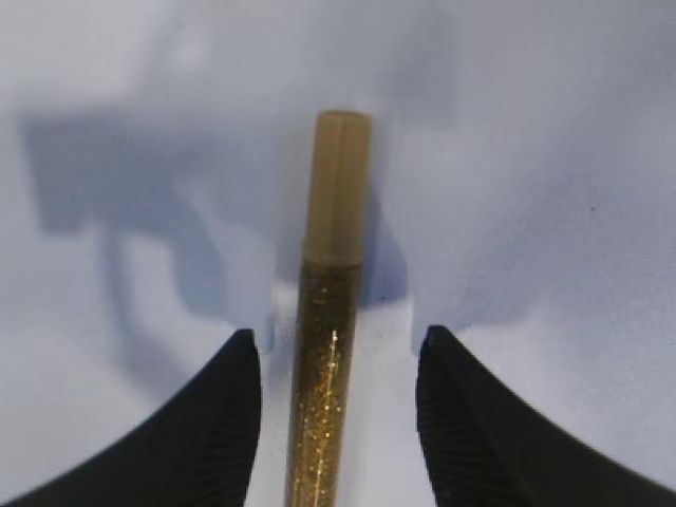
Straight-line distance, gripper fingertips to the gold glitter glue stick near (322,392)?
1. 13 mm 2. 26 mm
1.
